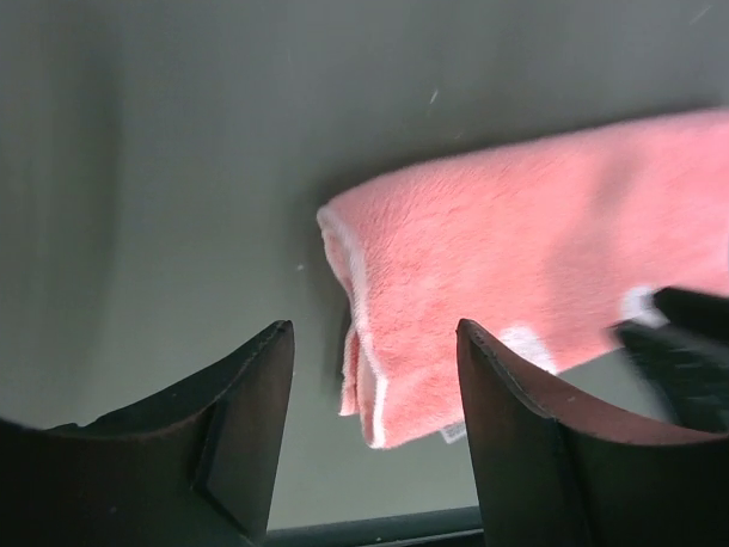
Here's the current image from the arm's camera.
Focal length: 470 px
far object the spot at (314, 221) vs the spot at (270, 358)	The spot at (314, 221).
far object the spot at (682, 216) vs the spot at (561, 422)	The spot at (682, 216).
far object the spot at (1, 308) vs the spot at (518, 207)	The spot at (518, 207).
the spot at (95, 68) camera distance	15.4 centimetres.
